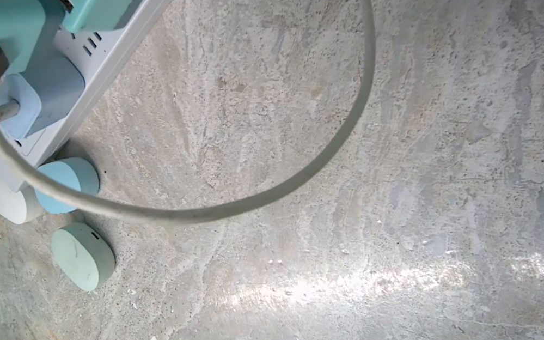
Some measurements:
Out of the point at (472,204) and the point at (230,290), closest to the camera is the point at (472,204).
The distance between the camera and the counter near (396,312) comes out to 233 mm.
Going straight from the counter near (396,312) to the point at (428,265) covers 33 mm.
